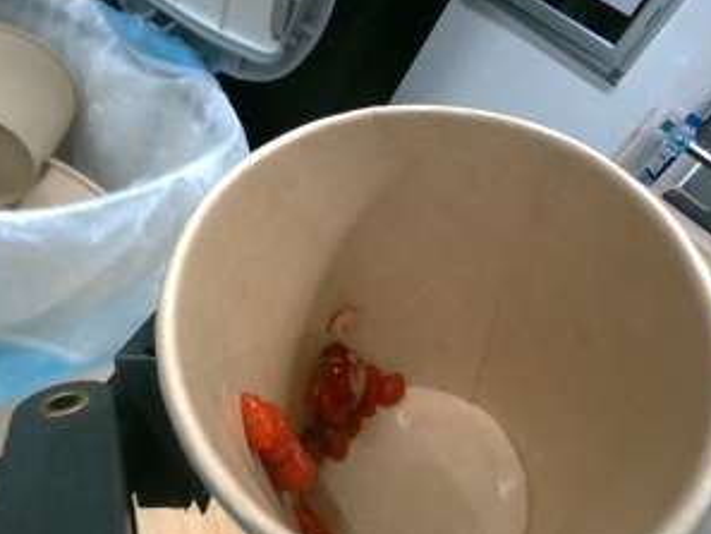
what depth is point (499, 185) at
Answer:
10.4 centimeters
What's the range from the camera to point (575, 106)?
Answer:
132.6 centimeters
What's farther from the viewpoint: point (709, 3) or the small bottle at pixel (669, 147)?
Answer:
The small bottle at pixel (669, 147)
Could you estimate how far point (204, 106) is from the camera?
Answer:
28.9 centimeters
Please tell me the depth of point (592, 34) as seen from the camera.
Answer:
127.9 centimeters
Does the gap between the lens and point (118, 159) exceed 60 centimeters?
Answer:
No
